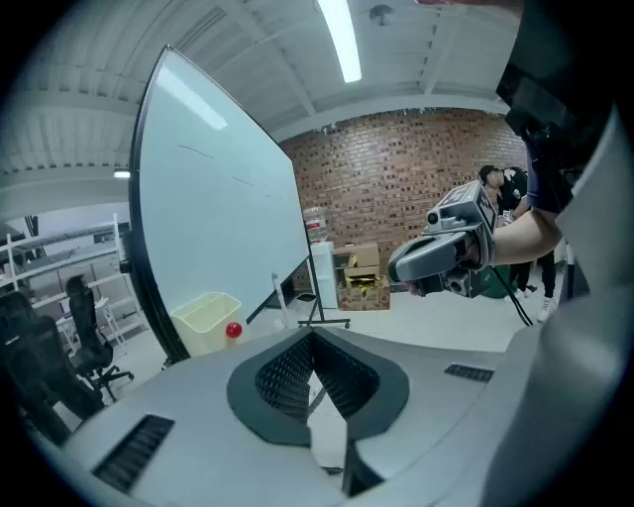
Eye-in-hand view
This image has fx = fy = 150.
- direct distance pixel (410, 136)–the red ball at (233, 330): 8 ft.
- viewer distance to pixel (381, 156): 5 ft.
- lens-to-pixel (432, 161) distance: 5 ft.
- distance from pixel (300, 241) to pixel (297, 201): 1 ft.
- distant one of pixel (297, 201), the red ball at (233, 330): Pixel (297, 201).
- depth to pixel (410, 136): 5 ft.
- proximity winner pixel (300, 241) vs pixel (228, 263): Pixel (228, 263).
- distance from pixel (432, 161) to pixel (381, 156): 2 ft.
